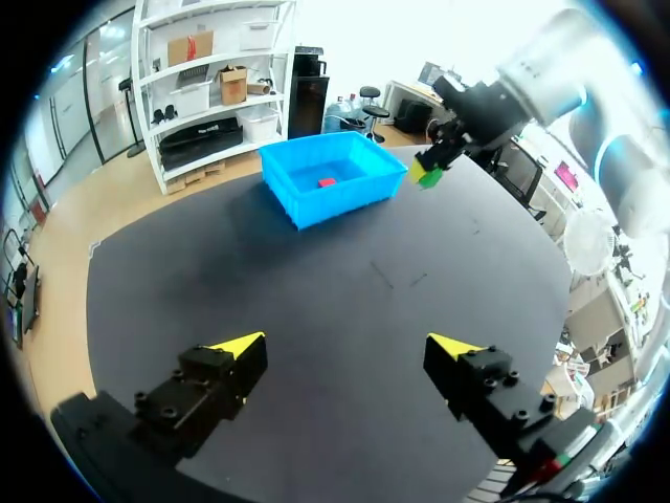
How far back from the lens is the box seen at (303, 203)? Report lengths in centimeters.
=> Approx. 29.2 cm
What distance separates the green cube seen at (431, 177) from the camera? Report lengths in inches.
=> Approx. 10.7 in
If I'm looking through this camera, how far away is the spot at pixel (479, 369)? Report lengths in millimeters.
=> Approx. 61 mm
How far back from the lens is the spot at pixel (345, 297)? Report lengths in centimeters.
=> Approx. 28.4 cm
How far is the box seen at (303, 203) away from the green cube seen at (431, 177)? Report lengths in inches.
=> Approx. 7.1 in
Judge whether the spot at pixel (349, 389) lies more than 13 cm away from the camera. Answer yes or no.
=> Yes
